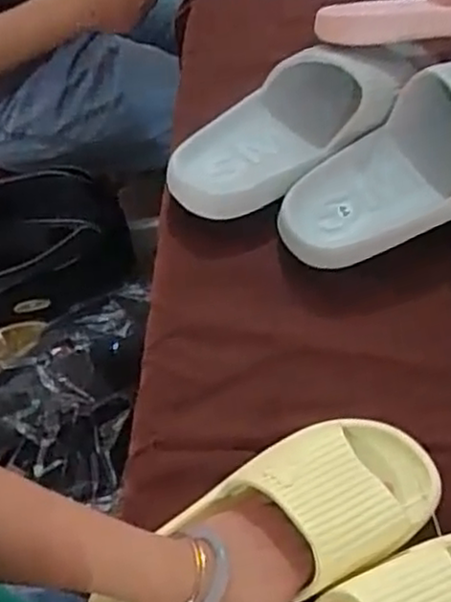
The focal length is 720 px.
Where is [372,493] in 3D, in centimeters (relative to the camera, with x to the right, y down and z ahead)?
(9.8, 12.8, 46.3)

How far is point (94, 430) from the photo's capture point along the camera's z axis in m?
0.801

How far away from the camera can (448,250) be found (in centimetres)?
58.8

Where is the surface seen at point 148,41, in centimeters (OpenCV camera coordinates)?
(-11.0, -37.6, 108.6)

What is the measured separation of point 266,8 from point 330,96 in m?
0.182

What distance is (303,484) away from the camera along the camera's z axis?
1.487 ft

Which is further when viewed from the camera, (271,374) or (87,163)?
(87,163)

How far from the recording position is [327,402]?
0.531 m

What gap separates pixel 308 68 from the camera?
2.083 ft

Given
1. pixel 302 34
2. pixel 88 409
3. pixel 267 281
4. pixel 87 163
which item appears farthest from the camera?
pixel 87 163

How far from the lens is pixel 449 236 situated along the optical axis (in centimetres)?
59.2

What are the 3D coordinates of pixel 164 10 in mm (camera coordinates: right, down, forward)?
(-89, -430, 1110)

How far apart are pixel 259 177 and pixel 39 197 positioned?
46.0 cm

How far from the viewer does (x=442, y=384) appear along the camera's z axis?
54.4 centimetres

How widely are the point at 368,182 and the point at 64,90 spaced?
1.765ft

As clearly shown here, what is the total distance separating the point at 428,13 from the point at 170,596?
1.719 ft

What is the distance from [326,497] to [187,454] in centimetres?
11.4

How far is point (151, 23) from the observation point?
107.2 centimetres

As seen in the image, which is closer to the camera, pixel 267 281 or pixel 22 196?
pixel 267 281

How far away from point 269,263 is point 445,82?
0.690ft

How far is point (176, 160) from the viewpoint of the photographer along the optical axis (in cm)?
61.4

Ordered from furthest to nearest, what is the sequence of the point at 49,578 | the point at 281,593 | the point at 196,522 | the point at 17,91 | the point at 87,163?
the point at 87,163 → the point at 17,91 → the point at 196,522 → the point at 281,593 → the point at 49,578

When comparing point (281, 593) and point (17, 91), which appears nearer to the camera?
point (281, 593)
